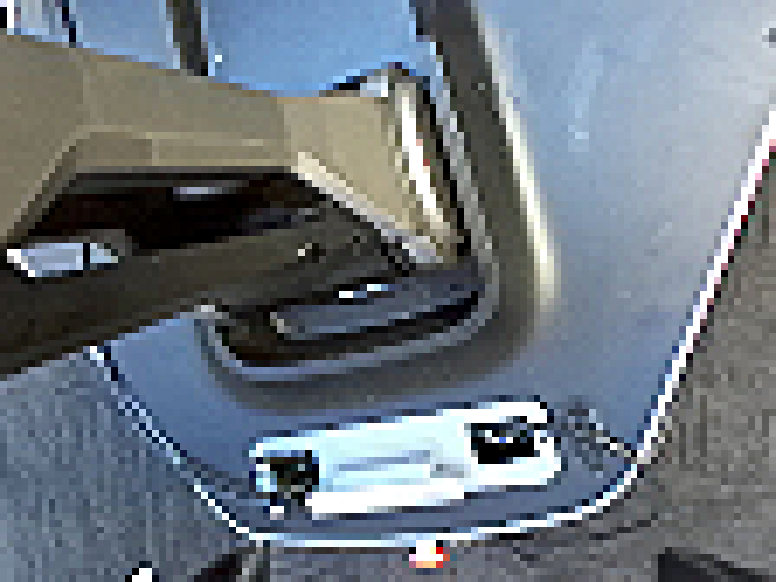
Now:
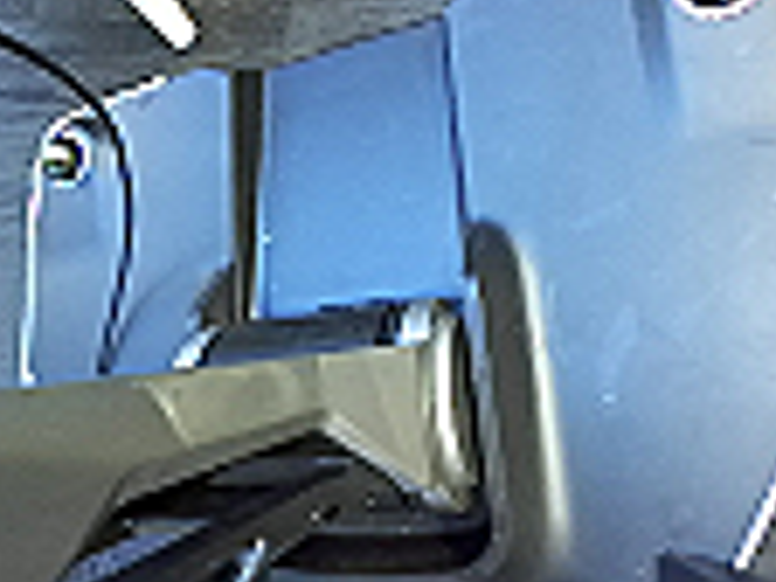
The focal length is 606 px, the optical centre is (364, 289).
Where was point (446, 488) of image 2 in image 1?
[431, 240]
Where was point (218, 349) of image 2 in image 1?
hidden
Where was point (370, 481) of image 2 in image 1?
[350, 226]
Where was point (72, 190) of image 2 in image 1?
hidden
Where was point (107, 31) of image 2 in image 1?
out of view
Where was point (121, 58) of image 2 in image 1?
out of view
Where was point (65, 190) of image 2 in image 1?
hidden
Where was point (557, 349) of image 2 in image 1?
[523, 100]
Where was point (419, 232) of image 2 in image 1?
[370, 16]
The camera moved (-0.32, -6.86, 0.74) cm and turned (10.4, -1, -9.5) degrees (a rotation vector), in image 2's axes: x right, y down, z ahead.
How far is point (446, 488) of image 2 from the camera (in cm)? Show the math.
Same point in image 1: (431, 240)
Lens distortion: small
With the camera's turn undone = (431, 240) rotated by (-10.4, 1, 9.5) degrees = (440, 363)
Parallax in y = 363 - 488 = -125 px
Pixels from centre = 363 - 289 = 74 px
Depth = (focal length × move down - pixels from centre × move ahead) / parallax = (606 × (-6.86) - 74 × 0.74) / (-125) = (-4157.16 - 54.76) / (-125) = -4211.92 / (-125) = 33.7 cm
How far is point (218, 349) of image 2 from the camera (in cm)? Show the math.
Same point in image 1: hidden, so can't triangulate
Estimated depth ≈ 37.8 cm
